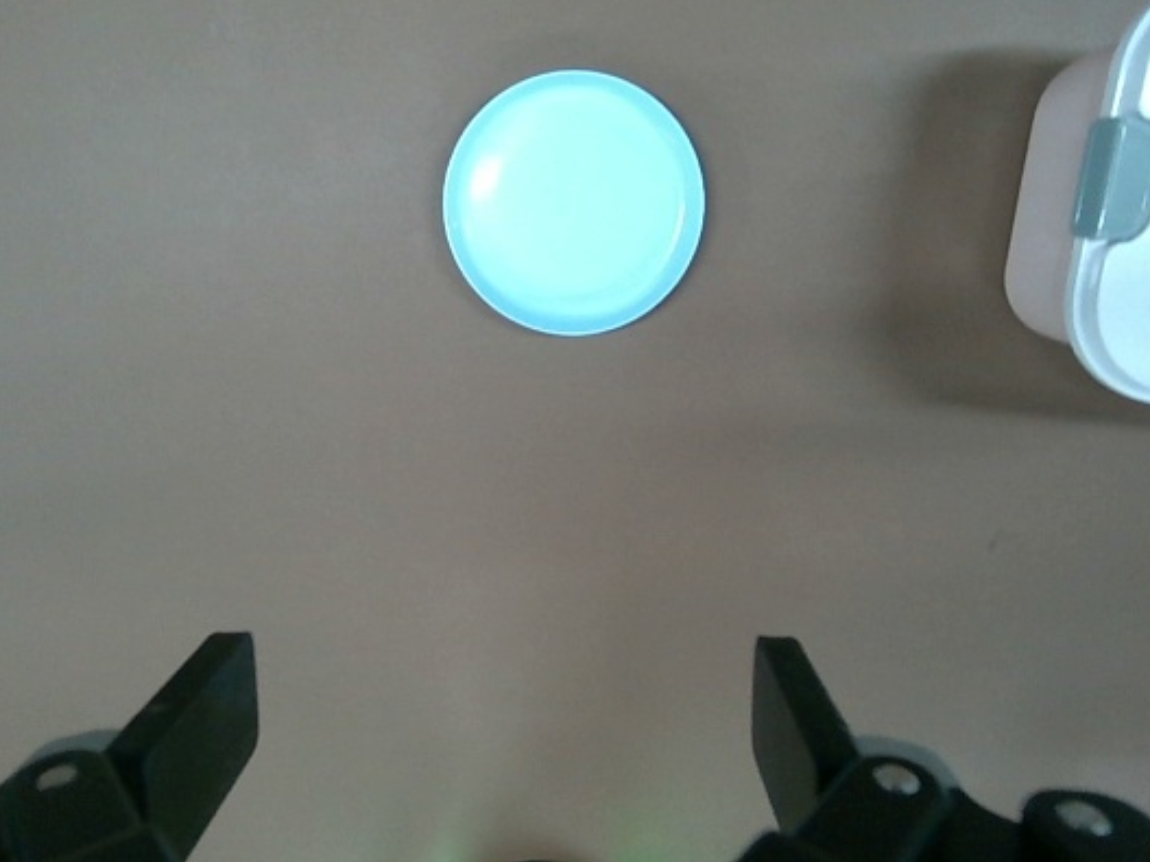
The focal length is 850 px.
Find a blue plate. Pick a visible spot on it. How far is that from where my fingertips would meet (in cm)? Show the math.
Where the fingertips would meet: pixel (503, 684), depth ≈ 16.4 cm
Blue plate: pixel (577, 186), depth ≈ 60.9 cm
Ahead = object depth - fingertip depth = 60.9 - 16.4 = 44.5 cm
Right of the fingertips ≈ 2.5 cm
Down from the fingertips ≈ -19.1 cm
Total distance = sqrt(ahead^2 + right^2 + down^2) = sqrt(44.5^2 + 2.5^2 + (-19.1)^2) = 48.5 cm
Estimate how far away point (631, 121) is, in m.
0.60
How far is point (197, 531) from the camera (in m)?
0.67
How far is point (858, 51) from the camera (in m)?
0.59
